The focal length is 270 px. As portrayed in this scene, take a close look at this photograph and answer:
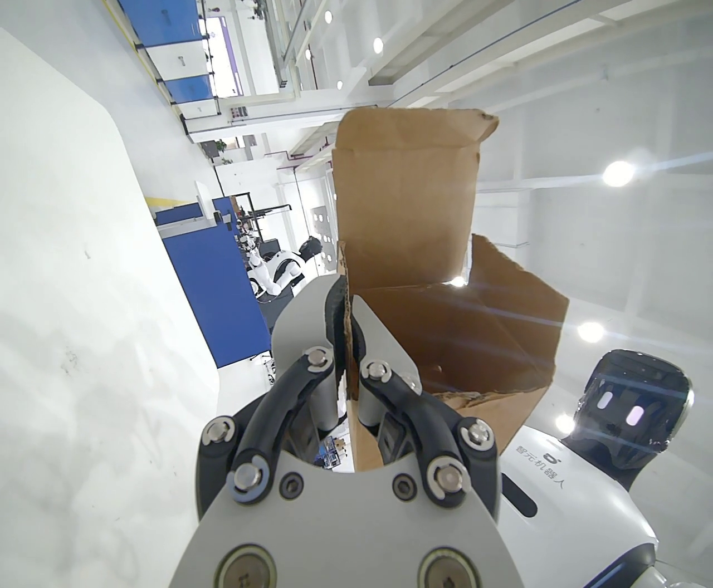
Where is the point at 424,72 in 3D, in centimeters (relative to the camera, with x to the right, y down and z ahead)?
(135.4, -395.9, 444.2)

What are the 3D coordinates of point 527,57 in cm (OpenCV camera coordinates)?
(234.5, -315.4, 318.4)

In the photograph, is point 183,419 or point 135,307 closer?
point 135,307

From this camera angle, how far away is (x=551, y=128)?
3.387 m

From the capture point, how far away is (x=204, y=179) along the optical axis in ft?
18.552

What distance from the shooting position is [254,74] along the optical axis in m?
5.626

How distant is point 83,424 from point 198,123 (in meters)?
7.132

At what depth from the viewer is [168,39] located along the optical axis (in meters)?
3.332

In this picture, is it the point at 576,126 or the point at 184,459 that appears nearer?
the point at 184,459

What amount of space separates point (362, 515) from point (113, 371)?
1.070 feet

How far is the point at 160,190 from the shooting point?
297.8cm

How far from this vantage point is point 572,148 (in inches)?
129.09

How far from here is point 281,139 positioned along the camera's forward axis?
6741 mm

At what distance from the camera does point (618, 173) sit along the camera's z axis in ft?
9.719

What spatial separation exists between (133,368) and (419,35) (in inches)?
215.79

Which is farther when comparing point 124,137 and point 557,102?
point 557,102

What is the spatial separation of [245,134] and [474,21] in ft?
15.636
